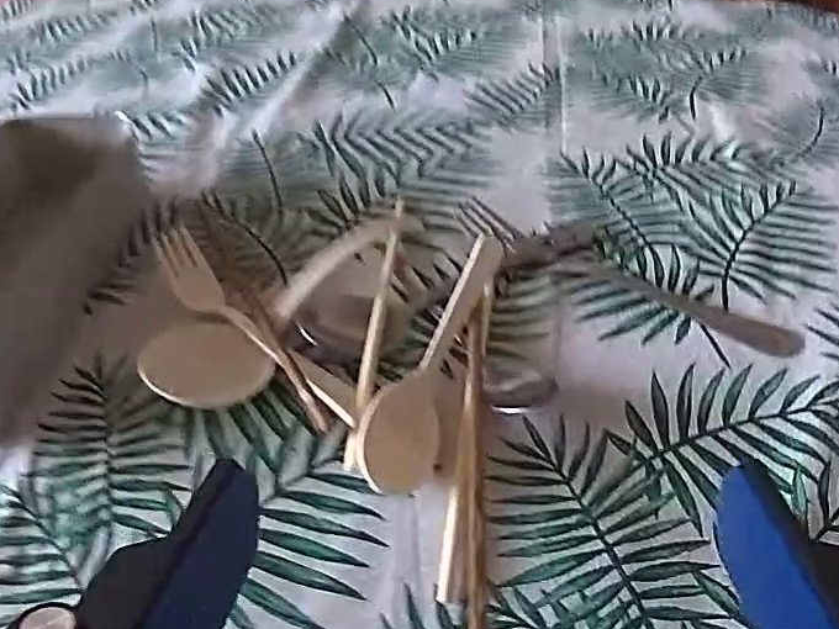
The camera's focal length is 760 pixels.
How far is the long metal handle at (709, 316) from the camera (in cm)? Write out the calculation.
Physical span ≈ 12.7 cm
Endpoints: (563, 261), (802, 351)
Span in the image = sqrt((802 - 563)^2 + (351 - 261)^2) = 255 px
Depth = focal length * physical span / span in the image = 760 * 12.7 / 255 = 37.9 cm
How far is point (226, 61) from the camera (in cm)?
57.5
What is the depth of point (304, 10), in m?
0.660
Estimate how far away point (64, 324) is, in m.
0.336
